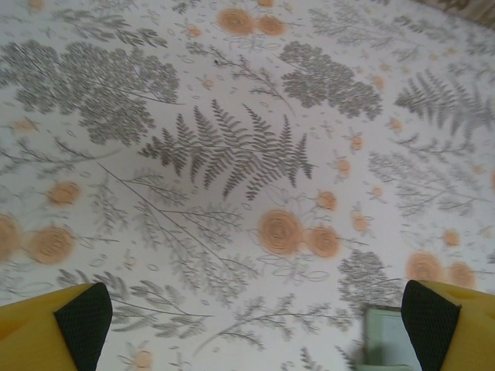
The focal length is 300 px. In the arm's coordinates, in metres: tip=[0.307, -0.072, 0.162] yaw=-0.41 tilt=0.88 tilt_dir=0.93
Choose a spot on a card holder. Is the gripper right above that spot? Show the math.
Card holder: pixel (385, 342)
Going straight down, the gripper lands at: (204, 305)
Gap right in the picture ≈ 0.148 m
Gap up in the picture ≈ -0.029 m
Picture right, in the arm's axes = (cos(yaw), sin(yaw)) = (cos(-0.41), sin(-0.41)) = (0.917, -0.399)
Picture up, in the arm's axes = (-sin(yaw), cos(yaw)) = (0.399, 0.917)
Move = gap right × picture right + gap up × picture up = 0.148 × (0.917, -0.399) + (-0.029) × (0.399, 0.917) = (0.124, -0.086) m
Goal = tip + move = (0.307, -0.072) + (0.124, -0.086) = (0.431, -0.158) m
Length of the move = √(0.124² + (-0.086)²) = 0.151 m
Lined up (within 0.02 m)? 0.151 ≥ 0.02, so no
